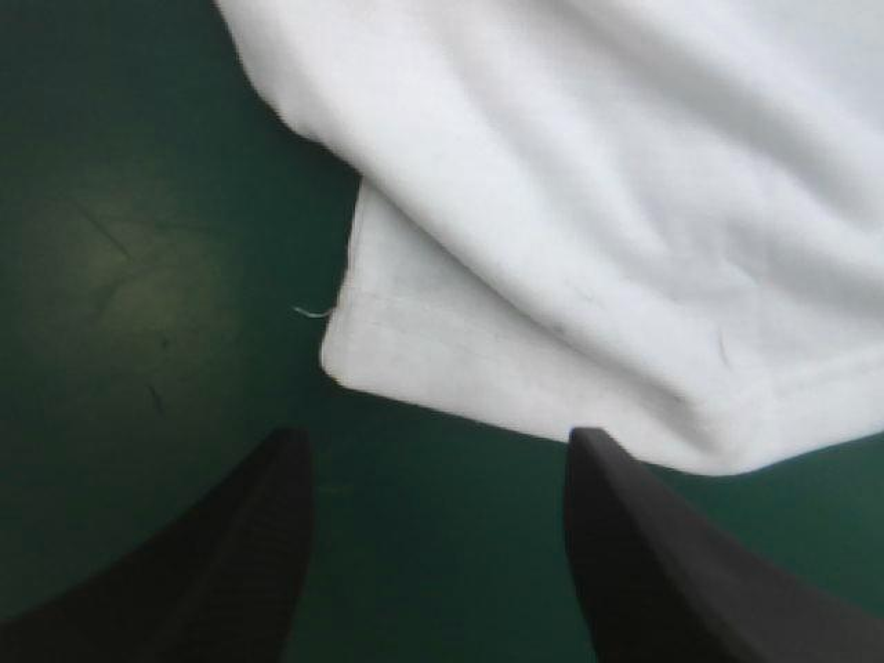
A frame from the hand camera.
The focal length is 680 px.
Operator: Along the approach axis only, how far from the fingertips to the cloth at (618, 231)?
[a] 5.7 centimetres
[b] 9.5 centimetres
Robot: a
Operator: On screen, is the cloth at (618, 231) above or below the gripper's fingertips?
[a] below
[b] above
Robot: b
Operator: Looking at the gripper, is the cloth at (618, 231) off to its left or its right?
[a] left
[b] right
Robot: b
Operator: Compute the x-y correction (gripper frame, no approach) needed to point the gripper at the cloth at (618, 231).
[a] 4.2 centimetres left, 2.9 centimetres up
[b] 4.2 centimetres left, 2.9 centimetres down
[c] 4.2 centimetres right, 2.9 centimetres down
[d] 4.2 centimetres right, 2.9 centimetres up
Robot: d
